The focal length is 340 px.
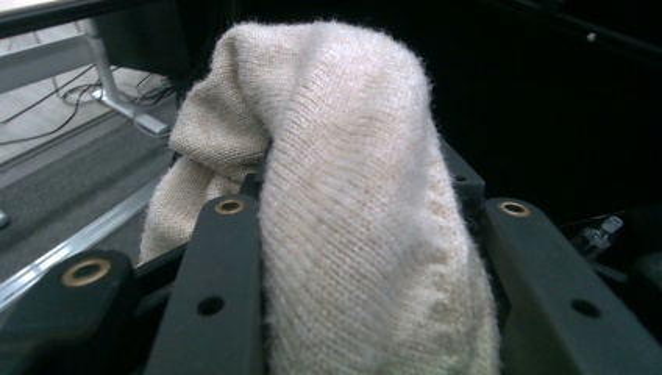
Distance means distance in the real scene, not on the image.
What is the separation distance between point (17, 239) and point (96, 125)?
29.19 inches

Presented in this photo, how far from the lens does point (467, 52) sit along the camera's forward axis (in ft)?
3.029

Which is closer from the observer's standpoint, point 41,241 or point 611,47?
point 611,47

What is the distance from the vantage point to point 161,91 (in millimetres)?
2101

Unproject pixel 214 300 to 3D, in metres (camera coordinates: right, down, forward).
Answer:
(-0.019, 0.019, 0.057)

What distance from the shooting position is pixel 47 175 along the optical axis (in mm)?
1478

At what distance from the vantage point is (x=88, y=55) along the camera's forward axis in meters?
1.749

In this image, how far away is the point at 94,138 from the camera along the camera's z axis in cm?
170.6

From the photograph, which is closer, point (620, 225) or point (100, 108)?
point (620, 225)

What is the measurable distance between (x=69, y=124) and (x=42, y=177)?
0.403 metres

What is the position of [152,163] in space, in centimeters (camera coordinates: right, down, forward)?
(-87.7, -11.7, 166.7)

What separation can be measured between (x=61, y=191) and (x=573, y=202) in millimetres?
1946

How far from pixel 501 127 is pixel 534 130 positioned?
0.086 meters

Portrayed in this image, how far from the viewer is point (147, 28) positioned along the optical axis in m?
1.732

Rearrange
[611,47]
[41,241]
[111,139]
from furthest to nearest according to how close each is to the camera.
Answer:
1. [111,139]
2. [41,241]
3. [611,47]

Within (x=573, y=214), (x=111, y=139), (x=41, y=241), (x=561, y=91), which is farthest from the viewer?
(x=111, y=139)

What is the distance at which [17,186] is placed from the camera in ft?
4.617

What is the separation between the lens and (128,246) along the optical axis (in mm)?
1334

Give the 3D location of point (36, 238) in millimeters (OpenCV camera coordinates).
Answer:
(-1105, 194, 1265)

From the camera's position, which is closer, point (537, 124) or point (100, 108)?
point (537, 124)

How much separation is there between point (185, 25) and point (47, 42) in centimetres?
61.8

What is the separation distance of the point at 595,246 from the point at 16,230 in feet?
6.352

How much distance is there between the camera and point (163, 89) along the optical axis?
6.932ft
